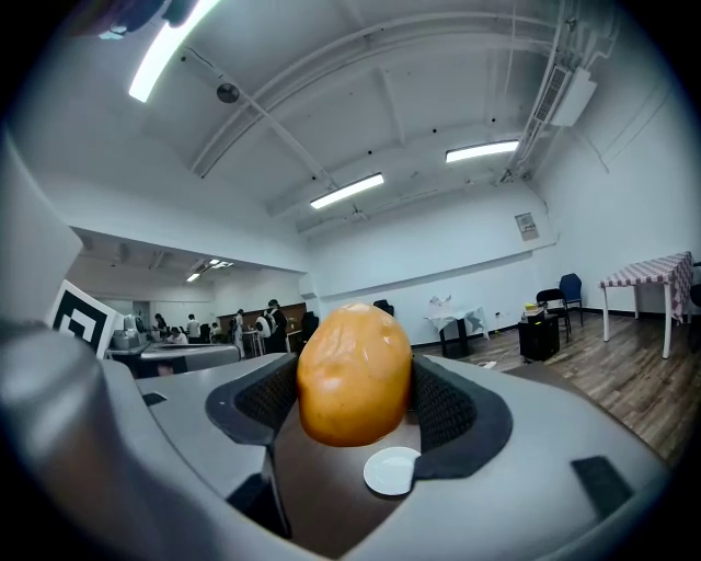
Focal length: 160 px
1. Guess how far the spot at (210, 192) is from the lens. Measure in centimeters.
Around 212.4 cm.
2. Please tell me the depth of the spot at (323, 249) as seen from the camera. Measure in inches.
The camera is 174.5 in from the spot at (323, 249).
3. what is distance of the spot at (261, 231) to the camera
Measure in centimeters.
Roughly 309.5 cm.
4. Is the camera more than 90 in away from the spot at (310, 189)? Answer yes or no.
yes
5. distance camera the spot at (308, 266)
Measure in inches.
Approximately 172.5 in.
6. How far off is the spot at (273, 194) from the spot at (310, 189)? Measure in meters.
0.793 m
